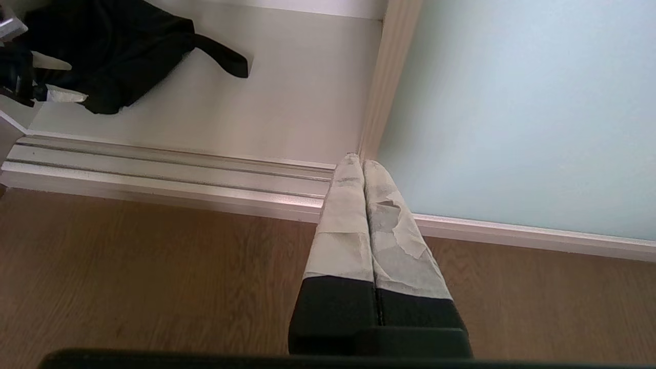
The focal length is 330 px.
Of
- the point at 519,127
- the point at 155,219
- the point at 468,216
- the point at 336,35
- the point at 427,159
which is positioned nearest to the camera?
the point at 519,127

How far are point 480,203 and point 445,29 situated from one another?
1.271 feet

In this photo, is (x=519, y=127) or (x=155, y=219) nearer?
(x=519, y=127)

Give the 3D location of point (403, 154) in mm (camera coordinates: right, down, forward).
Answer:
(104, -44, 459)

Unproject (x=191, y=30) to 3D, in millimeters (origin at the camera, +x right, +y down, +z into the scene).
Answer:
(-345, -390, 819)

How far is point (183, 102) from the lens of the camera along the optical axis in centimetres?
75.5

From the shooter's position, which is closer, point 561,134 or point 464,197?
point 561,134

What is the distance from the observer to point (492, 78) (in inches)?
12.42

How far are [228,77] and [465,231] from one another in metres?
0.650

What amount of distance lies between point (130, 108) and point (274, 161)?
1.170ft

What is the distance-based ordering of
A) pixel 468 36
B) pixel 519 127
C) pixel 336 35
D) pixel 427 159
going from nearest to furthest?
1. pixel 468 36
2. pixel 519 127
3. pixel 427 159
4. pixel 336 35

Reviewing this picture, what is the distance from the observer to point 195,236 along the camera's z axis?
705mm

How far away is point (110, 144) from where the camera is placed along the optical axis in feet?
2.317

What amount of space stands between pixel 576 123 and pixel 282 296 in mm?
561

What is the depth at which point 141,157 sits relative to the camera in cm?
69.8

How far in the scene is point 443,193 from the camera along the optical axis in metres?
0.559

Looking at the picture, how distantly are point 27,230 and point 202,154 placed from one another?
1.314 feet

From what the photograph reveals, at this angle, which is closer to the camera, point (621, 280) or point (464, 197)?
point (464, 197)

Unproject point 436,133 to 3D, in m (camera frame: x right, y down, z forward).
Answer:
(0.133, -0.065, 0.406)

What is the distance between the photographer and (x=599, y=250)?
0.744m

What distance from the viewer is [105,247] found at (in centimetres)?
68.3

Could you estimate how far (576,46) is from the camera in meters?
0.279

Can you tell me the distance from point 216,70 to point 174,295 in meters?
0.520
